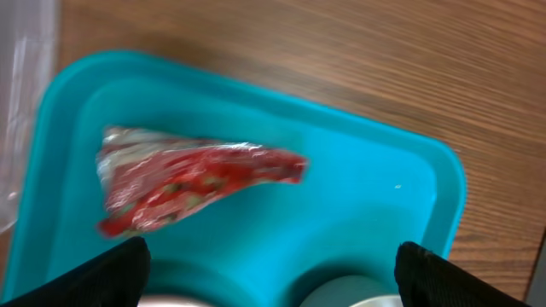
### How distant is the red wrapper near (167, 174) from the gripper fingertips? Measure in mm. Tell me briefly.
Measured at the fingertips, my distance to the red wrapper near (167, 174) is 98 millimeters.

